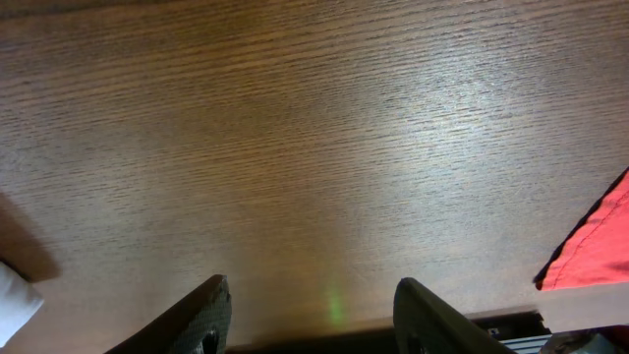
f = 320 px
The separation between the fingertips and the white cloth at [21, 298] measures 22.9 cm.
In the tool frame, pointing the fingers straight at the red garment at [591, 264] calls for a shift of 21.5 cm right and 9.2 cm down.
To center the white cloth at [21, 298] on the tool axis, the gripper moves 19.3 cm left and 9.0 cm down.
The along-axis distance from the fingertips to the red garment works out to 12.4 cm.
